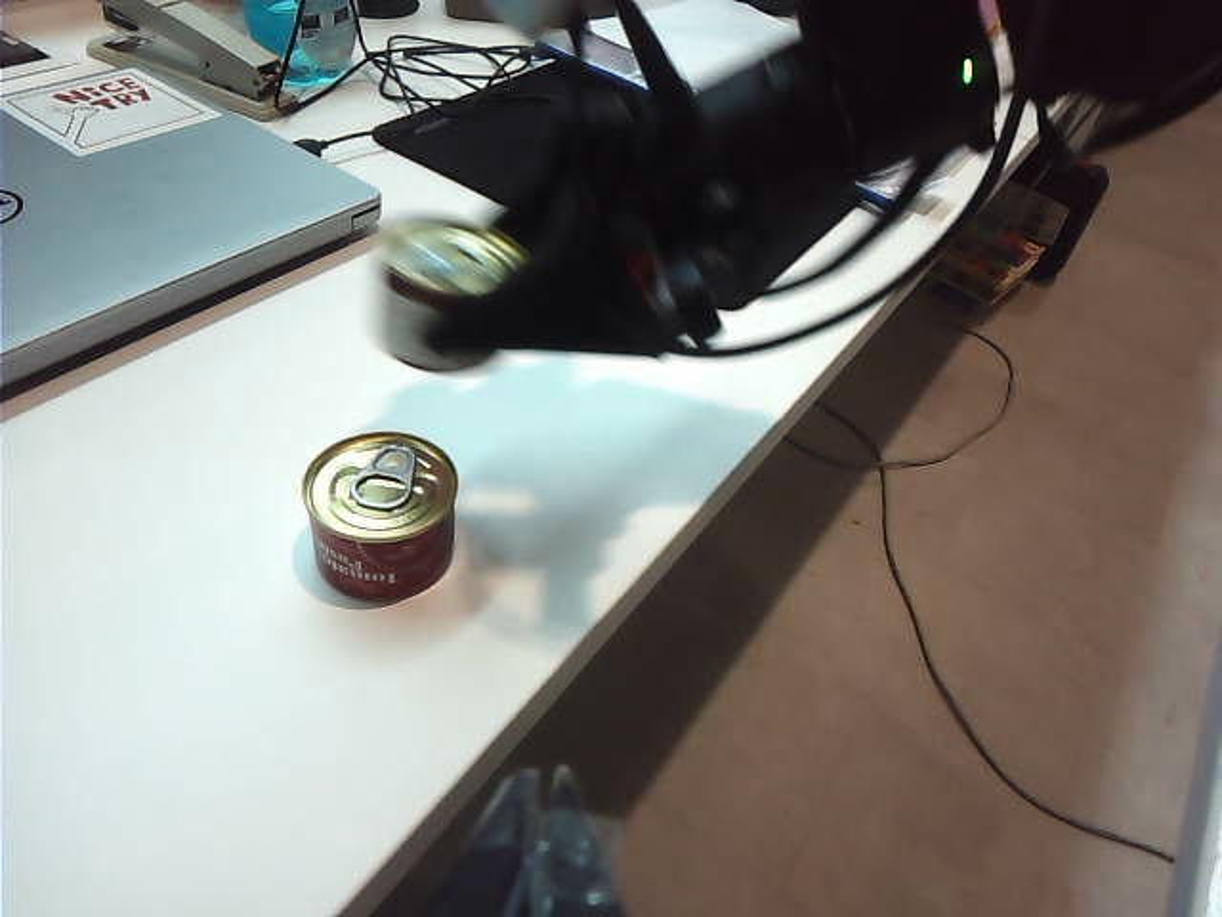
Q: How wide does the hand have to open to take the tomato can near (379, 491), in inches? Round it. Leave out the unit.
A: 2
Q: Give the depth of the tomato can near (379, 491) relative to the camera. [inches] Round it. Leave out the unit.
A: 12
